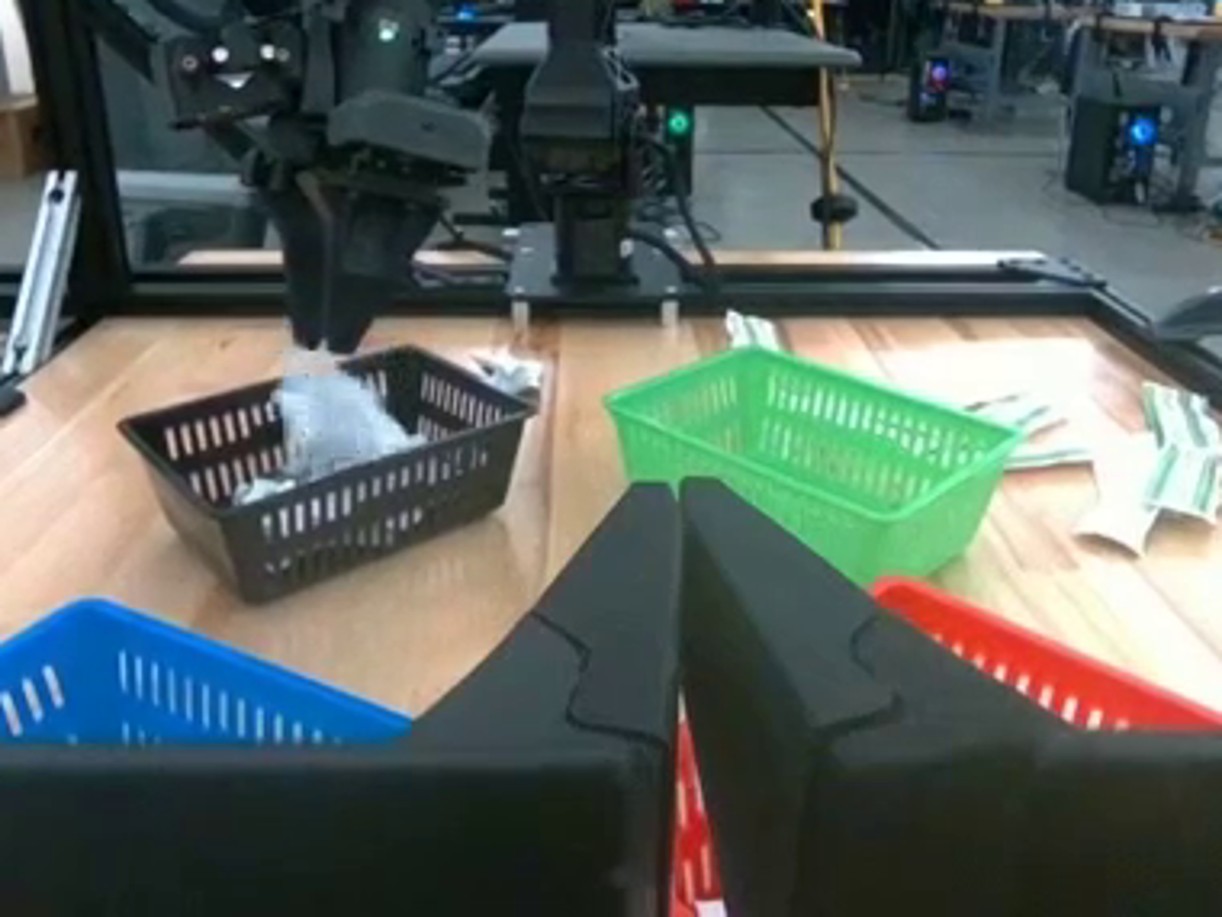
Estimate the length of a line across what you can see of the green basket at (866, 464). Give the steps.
Physical size ≈ 17.1 cm
Opposite edges: (609, 399), (979, 520)
Size in the image = sqrt((979 - 609)^2 + (520 - 399)^2) = 389 px
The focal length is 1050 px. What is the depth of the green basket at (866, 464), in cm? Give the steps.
Depth = focal length * physical size / size in the image = 1050 * 17.1 / 389 = 46.2 cm
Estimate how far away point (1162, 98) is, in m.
3.630
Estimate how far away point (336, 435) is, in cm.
47.5
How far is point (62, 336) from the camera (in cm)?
74.0
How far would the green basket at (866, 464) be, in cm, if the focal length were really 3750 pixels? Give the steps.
Depth = focal length * physical size / size in the image = 3750 * 17.1 / 389 = 164.8 cm
